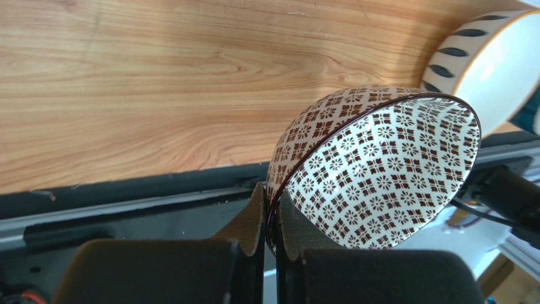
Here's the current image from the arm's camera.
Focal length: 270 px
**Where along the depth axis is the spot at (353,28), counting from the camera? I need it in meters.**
0.204 m.

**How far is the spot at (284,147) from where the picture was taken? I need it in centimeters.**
12.3 cm.

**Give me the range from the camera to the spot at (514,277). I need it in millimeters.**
1749 mm.

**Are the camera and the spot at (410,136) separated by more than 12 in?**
No.

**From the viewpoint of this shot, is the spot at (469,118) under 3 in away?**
No.

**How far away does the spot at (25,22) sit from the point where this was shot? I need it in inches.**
5.2 in.

